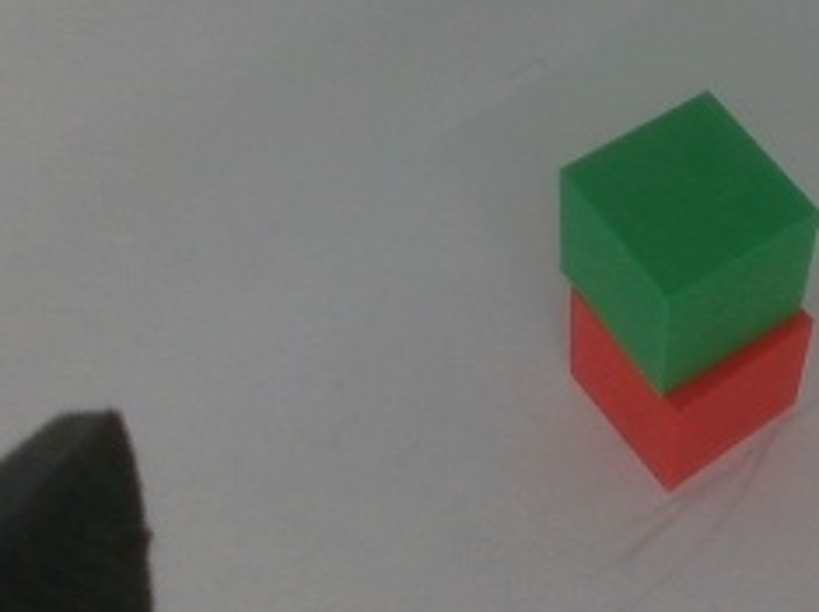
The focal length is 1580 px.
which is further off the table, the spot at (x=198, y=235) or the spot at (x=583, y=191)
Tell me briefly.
The spot at (x=583, y=191) is higher.
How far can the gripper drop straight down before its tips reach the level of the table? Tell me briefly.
I'd estimate 33.6 centimetres.
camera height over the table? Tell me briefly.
The camera is at 44.7 centimetres.
